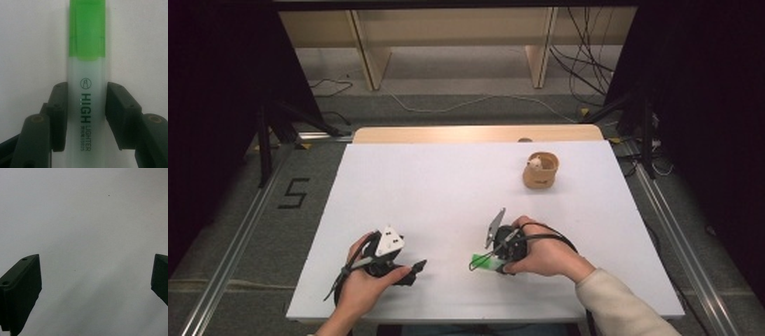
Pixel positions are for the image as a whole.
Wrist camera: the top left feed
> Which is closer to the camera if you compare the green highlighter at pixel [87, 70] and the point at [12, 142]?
The point at [12, 142].
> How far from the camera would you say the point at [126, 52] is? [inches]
Approximately 4.6 inches.
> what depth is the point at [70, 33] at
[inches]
Approximately 3.4 inches.
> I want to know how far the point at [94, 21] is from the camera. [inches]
Approximately 3.3 inches.
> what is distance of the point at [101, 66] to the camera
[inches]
Approximately 3.3 inches.
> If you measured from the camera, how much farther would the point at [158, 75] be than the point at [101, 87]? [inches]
Approximately 1.3 inches.
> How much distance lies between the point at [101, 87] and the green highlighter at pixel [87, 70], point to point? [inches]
Approximately 0.5 inches.
